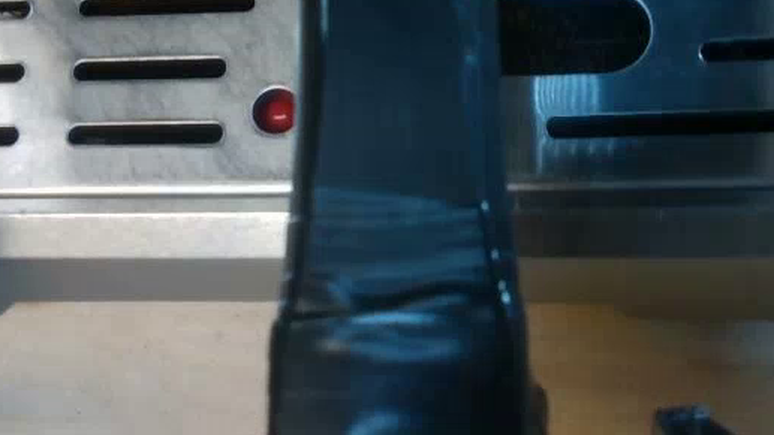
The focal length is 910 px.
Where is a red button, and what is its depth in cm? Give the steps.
Location: (273, 108)
Edges: (273, 88), (273, 133)
Apparent span = 133 - 88 = 45 px
Real span ≈ 1.0 cm
Depth = focal length * real span / apparent span = 910 * 1.0 / 45 = 20.2 cm
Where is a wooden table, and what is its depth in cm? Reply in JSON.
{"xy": [78, 375], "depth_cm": 26.2}
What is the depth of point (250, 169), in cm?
20.6
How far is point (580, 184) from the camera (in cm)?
19.6
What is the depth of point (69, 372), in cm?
26.3
